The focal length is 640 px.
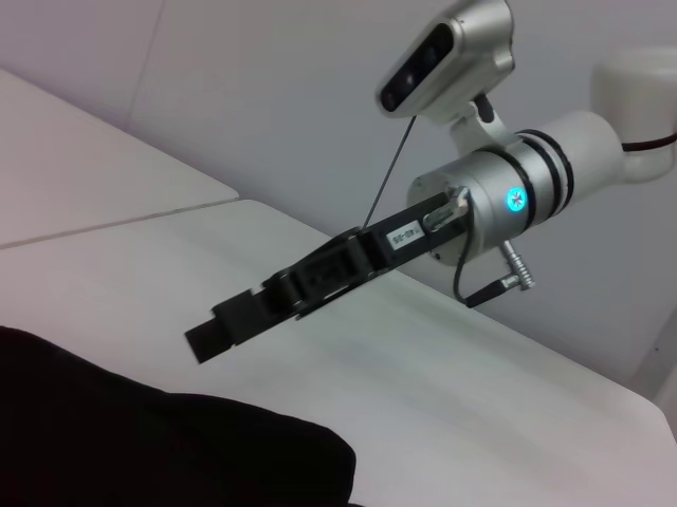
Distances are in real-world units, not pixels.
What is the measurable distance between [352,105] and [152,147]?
280mm

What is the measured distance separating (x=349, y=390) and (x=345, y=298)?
0.604 feet

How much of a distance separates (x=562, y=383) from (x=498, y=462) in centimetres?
24.1

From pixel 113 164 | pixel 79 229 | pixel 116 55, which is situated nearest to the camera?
pixel 79 229

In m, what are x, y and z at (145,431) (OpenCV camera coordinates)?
(-0.098, 0.092, 0.341)

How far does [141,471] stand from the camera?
12.47 inches

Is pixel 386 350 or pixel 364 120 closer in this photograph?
pixel 386 350

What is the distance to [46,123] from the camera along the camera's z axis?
792 millimetres

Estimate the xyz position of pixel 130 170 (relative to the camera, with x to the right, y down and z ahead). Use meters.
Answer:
(-0.236, -0.102, 0.761)

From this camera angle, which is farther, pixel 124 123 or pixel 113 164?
pixel 124 123

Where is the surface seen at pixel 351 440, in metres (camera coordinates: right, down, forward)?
(0.013, 0.125, 0.437)

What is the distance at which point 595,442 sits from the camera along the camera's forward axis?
0.591 m

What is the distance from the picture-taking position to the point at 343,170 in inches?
33.63

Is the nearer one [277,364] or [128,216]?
[277,364]

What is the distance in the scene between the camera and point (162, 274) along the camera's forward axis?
553 mm

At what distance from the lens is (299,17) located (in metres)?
0.829

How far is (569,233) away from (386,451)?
46.5 centimetres

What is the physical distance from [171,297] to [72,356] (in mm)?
157

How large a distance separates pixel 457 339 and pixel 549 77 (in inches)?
13.13

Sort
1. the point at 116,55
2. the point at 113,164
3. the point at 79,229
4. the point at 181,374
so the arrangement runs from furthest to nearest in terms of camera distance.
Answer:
the point at 116,55 → the point at 113,164 → the point at 79,229 → the point at 181,374

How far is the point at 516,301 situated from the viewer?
0.828 meters

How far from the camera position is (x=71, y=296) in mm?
463

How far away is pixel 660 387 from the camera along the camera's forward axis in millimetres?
1893
